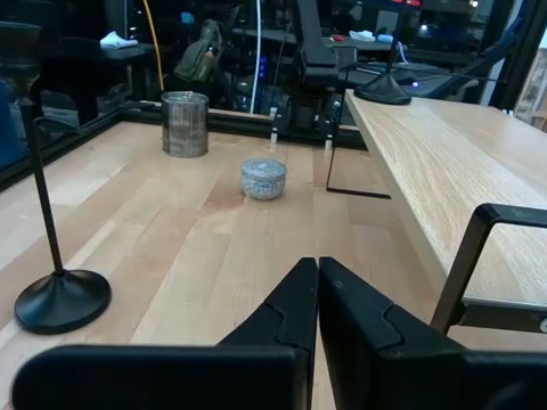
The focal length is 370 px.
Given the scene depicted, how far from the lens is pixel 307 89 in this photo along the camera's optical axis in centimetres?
69.9

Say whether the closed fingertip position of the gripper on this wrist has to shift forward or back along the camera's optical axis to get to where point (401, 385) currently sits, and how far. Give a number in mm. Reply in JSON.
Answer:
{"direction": "back", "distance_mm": 61}

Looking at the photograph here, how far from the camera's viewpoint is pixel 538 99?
10.563 feet

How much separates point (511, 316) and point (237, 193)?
426 millimetres

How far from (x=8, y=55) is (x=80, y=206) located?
26.4 cm

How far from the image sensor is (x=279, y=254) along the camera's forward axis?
39.7cm

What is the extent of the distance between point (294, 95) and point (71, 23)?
2.089 meters

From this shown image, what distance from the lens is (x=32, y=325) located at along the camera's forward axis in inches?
10.84

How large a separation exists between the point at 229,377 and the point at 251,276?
1.085 feet

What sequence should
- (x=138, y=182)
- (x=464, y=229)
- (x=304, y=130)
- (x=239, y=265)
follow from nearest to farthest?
(x=464, y=229)
(x=239, y=265)
(x=138, y=182)
(x=304, y=130)

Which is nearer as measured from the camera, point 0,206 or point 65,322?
point 65,322

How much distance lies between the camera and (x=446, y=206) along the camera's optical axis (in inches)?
7.92

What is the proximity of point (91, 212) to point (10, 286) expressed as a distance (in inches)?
5.26

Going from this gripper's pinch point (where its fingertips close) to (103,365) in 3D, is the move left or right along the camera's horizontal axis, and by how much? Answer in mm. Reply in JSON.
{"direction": "left", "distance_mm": 28}

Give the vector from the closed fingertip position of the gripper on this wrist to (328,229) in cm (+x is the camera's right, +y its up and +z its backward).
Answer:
(5.6, -1.0, -34.5)

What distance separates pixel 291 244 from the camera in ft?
1.370

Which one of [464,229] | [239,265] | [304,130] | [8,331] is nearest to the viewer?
[464,229]

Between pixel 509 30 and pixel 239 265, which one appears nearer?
pixel 239 265

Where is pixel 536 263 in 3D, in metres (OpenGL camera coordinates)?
(0.102, -0.023, -0.140)

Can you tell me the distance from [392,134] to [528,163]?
106 millimetres

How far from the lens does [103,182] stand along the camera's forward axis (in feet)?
1.662

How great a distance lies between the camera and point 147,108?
2.612 ft

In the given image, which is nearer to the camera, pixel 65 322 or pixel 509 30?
pixel 65 322

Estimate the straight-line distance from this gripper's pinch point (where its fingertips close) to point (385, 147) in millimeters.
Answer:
199

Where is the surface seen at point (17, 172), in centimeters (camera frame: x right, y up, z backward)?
(-33.3, 4.2, -48.2)

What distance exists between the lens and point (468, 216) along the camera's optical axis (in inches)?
7.56

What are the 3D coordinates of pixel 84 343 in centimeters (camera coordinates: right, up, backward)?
(-13.9, -10.2, -27.2)
